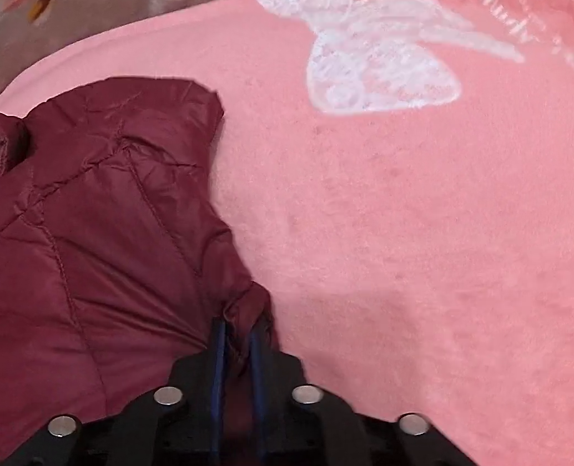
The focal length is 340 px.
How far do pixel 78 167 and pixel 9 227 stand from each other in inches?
2.23

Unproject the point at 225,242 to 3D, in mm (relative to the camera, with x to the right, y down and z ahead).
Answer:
(-25, 4, 137)

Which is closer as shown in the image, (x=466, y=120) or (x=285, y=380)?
(x=285, y=380)

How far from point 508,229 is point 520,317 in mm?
44

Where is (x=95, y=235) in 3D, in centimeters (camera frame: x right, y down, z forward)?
(-8.4, 0.1, 13.6)

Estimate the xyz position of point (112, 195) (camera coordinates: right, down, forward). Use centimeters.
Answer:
(-7.8, -1.8, 14.1)

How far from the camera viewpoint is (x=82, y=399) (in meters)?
0.104

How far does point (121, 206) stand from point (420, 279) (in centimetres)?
13.1

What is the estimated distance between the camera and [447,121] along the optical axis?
184 mm

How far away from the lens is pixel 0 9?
0.225 m

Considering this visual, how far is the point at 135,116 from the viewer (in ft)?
0.567

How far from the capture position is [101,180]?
0.145m

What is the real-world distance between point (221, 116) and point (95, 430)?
0.620ft

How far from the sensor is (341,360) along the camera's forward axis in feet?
0.385

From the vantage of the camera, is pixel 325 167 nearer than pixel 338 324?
No

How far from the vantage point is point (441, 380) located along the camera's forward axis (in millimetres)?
106

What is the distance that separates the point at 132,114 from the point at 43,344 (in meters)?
0.135

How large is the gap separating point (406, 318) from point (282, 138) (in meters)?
0.120

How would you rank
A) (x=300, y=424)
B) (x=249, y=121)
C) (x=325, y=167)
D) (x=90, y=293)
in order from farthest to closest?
(x=249, y=121) > (x=325, y=167) > (x=90, y=293) > (x=300, y=424)

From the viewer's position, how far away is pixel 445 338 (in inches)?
4.55

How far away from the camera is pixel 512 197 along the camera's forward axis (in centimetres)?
14.8

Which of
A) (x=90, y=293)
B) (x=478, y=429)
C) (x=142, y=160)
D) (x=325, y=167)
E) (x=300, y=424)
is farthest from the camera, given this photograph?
(x=325, y=167)

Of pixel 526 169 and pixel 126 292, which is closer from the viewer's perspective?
pixel 126 292
